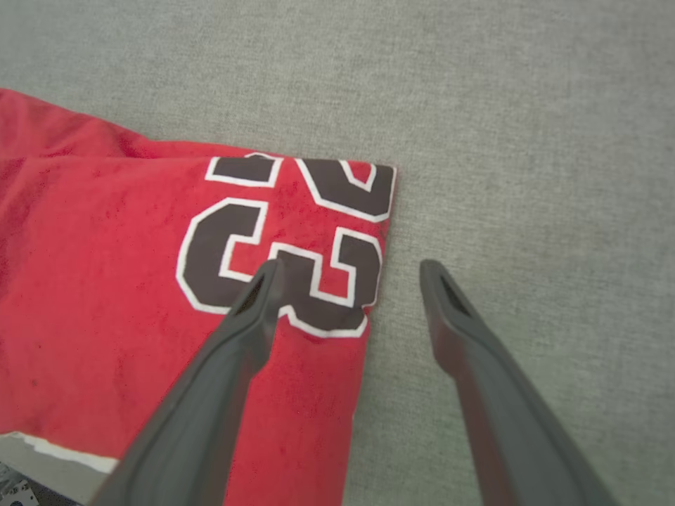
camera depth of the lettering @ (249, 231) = 132 mm
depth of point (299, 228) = 133 mm
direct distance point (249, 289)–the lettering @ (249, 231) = 43 mm
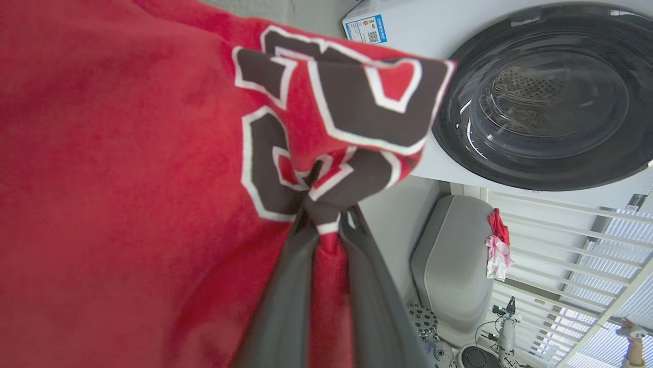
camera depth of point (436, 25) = 480 mm
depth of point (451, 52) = 516 mm
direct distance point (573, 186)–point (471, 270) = 848 mm
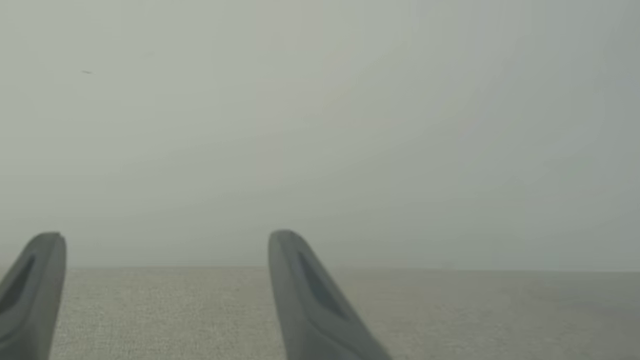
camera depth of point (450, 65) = 701 mm
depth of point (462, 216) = 781 mm
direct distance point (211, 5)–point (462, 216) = 446 mm
